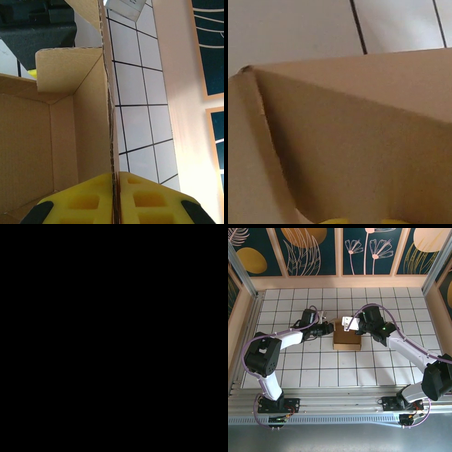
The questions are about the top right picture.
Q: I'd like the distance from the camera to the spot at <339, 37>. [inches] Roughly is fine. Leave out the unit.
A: 9
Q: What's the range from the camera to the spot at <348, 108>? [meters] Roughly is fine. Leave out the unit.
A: 0.09
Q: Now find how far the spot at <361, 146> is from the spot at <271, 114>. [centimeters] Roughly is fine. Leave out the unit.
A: 4
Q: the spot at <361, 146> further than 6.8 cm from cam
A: yes
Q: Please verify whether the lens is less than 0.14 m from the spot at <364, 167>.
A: yes
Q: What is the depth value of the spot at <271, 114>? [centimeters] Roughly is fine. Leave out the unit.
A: 12
